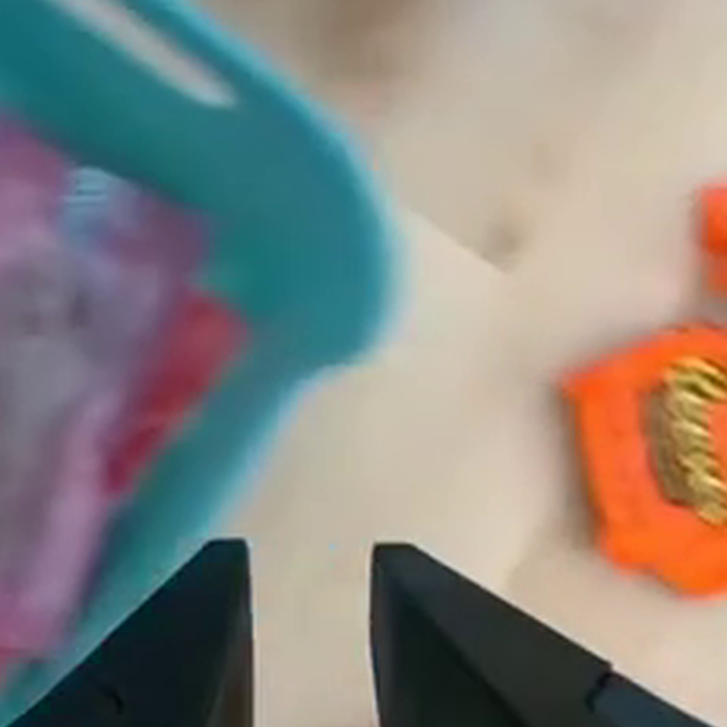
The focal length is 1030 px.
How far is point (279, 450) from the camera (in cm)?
26.3
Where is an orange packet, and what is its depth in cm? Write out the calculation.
Position in the image: (681, 475)
Edges: (644, 342), (708, 597)
Size in pixels = √((708 − 644)² + (597 − 342)²) = 263 px
Real size ≈ 7.0 cm
Depth = focal length × real size / size in pixels = 1030 × 7.0 / 263 = 27.4 cm
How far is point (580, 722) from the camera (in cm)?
6.6
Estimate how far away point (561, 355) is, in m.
0.273
